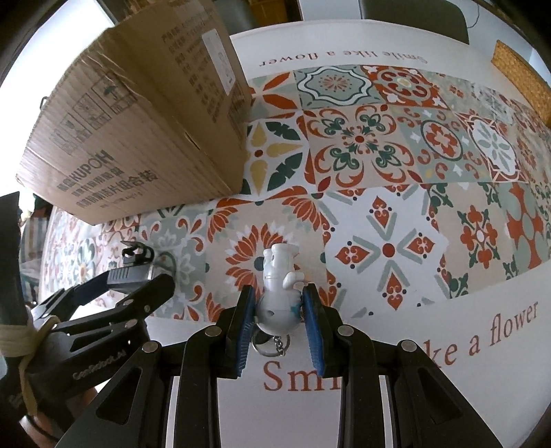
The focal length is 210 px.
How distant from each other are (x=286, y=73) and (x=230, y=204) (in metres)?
0.20

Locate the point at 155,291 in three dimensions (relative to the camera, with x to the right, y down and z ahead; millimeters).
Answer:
(-83, 36, 122)

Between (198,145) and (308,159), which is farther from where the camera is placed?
(308,159)

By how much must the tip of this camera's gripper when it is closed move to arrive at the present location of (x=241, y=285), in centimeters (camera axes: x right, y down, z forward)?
(-2.8, -0.2, 2.0)

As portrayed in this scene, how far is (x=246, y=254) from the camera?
155 mm

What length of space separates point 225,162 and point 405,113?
18.5 cm

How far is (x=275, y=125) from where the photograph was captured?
0.619 feet

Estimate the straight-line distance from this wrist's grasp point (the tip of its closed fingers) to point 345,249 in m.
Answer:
0.05

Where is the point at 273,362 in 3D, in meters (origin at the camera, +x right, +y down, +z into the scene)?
(-0.003, 0.085, 0.127)

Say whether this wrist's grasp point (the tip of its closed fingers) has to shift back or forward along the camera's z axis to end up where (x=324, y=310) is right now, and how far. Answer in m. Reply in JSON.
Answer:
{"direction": "back", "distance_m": 0.039}

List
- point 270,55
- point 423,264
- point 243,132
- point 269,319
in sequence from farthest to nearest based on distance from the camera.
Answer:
1. point 270,55
2. point 243,132
3. point 423,264
4. point 269,319

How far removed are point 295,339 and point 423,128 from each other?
0.722ft

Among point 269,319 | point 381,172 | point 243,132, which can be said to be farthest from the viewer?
point 243,132

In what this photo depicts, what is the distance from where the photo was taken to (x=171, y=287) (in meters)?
0.14

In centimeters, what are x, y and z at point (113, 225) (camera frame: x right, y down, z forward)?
(-20.6, -1.5, 20.6)

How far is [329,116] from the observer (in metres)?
0.18

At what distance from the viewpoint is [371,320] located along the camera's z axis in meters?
0.12

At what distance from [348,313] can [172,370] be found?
10.8 centimetres

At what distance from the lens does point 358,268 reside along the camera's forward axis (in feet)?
0.44

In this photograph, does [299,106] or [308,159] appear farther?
[299,106]

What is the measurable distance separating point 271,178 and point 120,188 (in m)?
0.13

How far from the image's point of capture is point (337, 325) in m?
0.08

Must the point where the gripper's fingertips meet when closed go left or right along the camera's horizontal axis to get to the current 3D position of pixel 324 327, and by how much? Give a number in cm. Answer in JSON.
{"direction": "right", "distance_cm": 1.7}

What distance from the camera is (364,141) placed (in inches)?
6.36

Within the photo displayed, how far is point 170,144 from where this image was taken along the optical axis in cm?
10.2

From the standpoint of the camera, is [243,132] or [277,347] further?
[243,132]

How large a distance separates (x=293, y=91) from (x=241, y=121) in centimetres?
8.1
